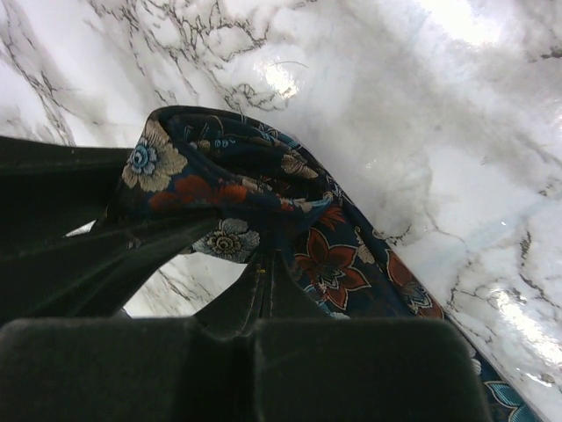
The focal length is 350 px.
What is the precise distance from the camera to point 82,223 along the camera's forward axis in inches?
4.69

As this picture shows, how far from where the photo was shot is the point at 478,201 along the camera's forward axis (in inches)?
5.03

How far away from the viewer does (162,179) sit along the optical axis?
0.10 metres

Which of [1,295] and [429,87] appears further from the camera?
[429,87]

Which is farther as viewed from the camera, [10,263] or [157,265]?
[157,265]

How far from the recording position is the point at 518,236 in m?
0.12

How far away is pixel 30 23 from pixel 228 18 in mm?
153

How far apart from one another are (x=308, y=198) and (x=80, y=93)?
0.17m

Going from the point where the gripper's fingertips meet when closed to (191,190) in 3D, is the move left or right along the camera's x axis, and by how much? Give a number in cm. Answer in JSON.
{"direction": "left", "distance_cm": 2.0}

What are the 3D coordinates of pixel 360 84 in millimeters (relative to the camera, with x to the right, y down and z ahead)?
(30, -50, 134)

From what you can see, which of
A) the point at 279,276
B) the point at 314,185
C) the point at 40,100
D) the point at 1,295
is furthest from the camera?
the point at 40,100

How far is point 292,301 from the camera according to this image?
0.295ft

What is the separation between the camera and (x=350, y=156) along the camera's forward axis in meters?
0.14

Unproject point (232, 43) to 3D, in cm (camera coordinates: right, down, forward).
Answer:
(-2.3, -7.6, 15.4)

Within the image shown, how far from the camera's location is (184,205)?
0.340 feet

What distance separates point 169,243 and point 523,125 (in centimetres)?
12.3

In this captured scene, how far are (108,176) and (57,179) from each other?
15 mm

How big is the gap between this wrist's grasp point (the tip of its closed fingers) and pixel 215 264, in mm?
66

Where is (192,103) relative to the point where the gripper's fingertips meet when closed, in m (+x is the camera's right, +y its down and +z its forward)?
(-0.040, -0.075, 0.026)

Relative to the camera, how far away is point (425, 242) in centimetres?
14.2

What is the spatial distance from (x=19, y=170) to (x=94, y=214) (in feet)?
0.12

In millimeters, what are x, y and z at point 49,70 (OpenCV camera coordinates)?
(-152, -92, 221)

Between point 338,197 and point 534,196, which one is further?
point 338,197

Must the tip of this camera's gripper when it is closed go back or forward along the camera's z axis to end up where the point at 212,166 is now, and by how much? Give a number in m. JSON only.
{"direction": "back", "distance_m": 0.050}

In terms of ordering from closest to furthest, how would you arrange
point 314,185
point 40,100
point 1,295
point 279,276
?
1. point 1,295
2. point 279,276
3. point 314,185
4. point 40,100

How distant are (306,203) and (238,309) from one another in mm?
56

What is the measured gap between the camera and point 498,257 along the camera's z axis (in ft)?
0.43
